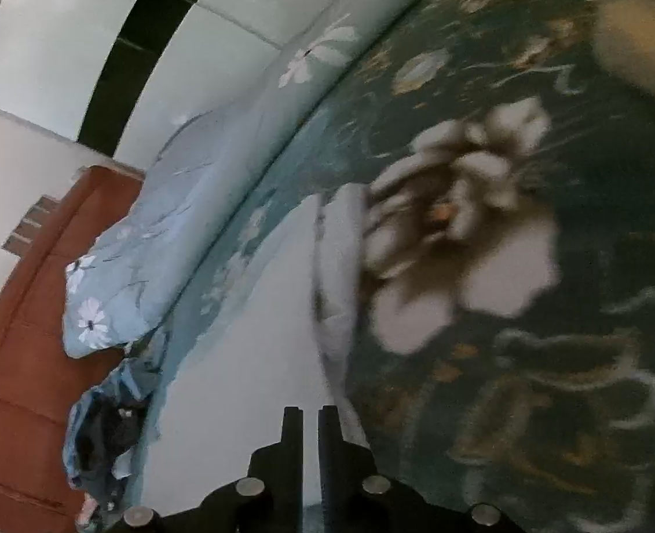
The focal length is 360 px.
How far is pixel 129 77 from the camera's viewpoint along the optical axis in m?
1.527

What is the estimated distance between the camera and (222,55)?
1540 millimetres

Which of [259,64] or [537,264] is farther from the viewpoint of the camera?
[259,64]

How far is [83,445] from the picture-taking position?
506 millimetres

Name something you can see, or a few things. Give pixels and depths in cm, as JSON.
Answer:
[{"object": "brown wooden door", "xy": [16, 366], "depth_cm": 81.8}, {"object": "pale blue flowered quilt", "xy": [145, 250], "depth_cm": 98.0}]

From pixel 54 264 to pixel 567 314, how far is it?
5.148 feet

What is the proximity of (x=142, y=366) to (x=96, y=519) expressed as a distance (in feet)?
1.699

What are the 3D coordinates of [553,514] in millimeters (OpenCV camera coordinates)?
(73, 72, 74)

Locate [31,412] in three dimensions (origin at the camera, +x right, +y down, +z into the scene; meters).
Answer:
(-0.945, 0.422, 0.769)

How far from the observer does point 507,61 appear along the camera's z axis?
198 millimetres

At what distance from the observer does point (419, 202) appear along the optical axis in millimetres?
212

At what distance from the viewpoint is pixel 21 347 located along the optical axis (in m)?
0.867

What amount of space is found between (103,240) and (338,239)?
1.159m

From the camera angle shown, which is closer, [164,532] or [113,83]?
[164,532]

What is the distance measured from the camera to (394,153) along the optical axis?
0.875 feet

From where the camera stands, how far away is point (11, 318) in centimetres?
90.1

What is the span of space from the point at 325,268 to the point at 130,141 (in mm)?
2075
